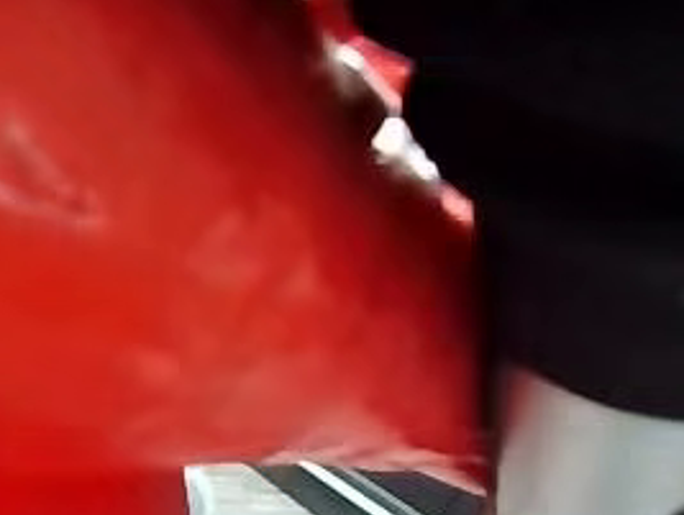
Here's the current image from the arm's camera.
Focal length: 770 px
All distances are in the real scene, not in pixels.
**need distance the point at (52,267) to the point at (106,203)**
around 0.7 centimeters

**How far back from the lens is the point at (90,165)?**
around 6.0 centimeters

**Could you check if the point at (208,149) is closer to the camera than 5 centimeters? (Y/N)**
N

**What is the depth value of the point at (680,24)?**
around 6.0 centimeters

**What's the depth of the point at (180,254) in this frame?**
around 6.8 centimeters

